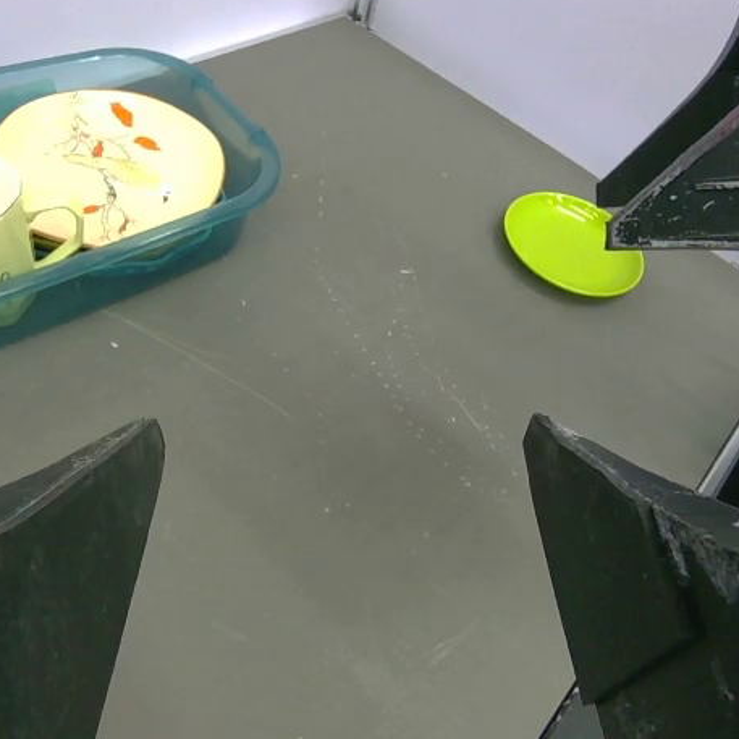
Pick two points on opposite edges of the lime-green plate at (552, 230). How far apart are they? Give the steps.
Physical size ≈ 15.2 cm
Edge pixels: (506, 211), (641, 278)
Size in pixels = √((641 − 506)² + (278 − 211)²) = 151 px
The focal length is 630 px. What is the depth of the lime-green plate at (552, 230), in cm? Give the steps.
Distance from the camera = focal length × physical size ÷ size in pixels = 630 × 15.2 ÷ 151 = 63.4 cm
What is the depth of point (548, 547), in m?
0.13
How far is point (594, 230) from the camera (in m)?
0.68
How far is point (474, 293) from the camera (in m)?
0.60
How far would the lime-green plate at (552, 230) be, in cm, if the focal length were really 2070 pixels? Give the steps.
Distance from the camera = focal length × physical size ÷ size in pixels = 2070 × 15.2 ÷ 151 = 208.4 cm
